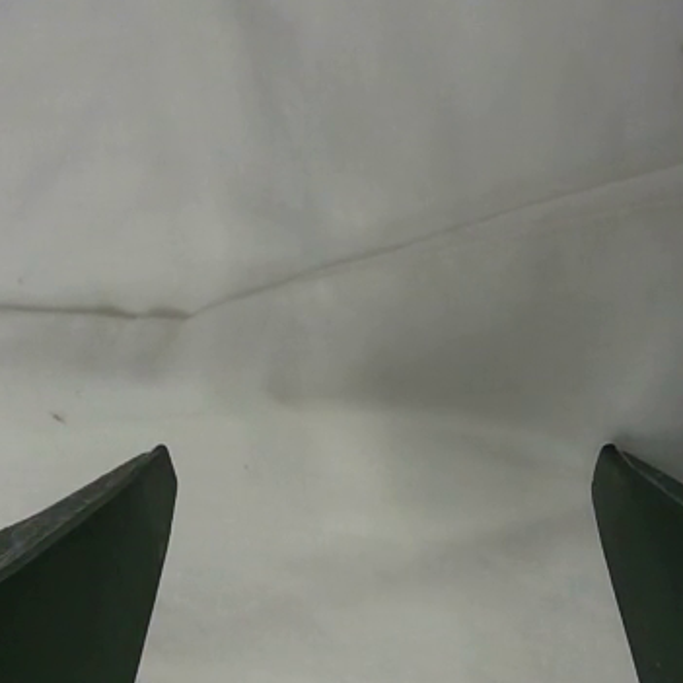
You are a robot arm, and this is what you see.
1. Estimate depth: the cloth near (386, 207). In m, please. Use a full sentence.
The cloth sits 0.158m from the camera.
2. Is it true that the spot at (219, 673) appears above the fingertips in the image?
No.
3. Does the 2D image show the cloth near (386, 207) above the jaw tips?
Yes.
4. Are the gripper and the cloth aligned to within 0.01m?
no
